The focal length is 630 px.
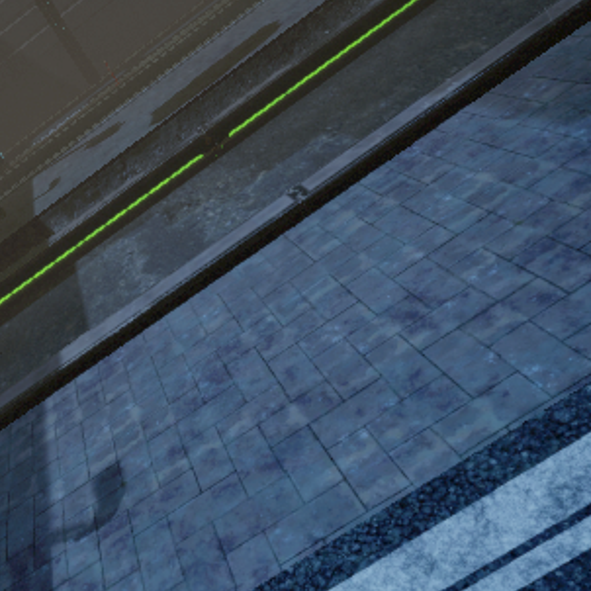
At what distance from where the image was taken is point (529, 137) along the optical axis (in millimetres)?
8315

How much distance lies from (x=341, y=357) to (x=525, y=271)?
1.86 metres

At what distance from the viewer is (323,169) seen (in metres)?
11.3

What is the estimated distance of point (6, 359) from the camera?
1356 centimetres

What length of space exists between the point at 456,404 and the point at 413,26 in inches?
528

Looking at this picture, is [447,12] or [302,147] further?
[447,12]

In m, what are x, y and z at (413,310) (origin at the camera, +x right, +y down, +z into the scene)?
(1.14, 0.19, 6.78)

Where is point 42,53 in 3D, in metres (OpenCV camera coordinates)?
(-11.80, -11.06, 28.74)

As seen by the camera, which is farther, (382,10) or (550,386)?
(382,10)

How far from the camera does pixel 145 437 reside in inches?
279

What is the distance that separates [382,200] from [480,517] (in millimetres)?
4992

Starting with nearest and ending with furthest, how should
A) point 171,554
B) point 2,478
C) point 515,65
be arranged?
point 171,554, point 2,478, point 515,65

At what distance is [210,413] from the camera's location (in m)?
6.90

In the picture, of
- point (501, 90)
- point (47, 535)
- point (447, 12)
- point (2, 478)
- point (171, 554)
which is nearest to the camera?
point (171, 554)

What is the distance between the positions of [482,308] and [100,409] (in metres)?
4.80

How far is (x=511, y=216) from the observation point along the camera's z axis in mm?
7283

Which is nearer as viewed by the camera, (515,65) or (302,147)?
(515,65)

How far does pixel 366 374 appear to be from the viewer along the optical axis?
6320 millimetres

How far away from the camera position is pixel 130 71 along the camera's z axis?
2715 centimetres

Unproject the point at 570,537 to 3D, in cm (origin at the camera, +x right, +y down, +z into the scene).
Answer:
(174, 160, 432)

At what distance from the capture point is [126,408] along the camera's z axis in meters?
7.75

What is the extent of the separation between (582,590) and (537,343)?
7.25 ft

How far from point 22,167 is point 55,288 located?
11031mm
